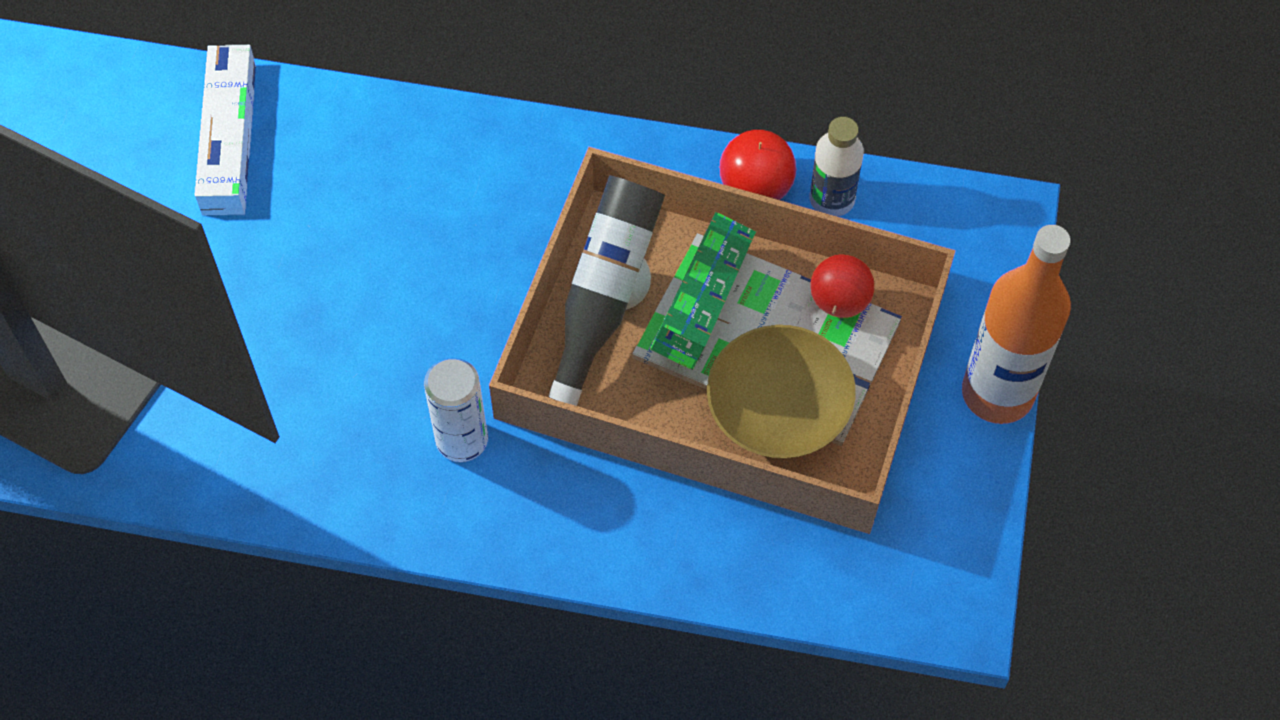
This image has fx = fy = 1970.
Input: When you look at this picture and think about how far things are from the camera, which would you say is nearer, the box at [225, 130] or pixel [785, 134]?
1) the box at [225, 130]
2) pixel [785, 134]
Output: 1
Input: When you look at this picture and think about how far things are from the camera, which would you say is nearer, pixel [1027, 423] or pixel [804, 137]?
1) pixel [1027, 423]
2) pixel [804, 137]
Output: 1
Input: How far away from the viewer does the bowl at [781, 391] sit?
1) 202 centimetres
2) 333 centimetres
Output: 1
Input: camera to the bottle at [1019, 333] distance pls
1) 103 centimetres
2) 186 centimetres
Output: 2
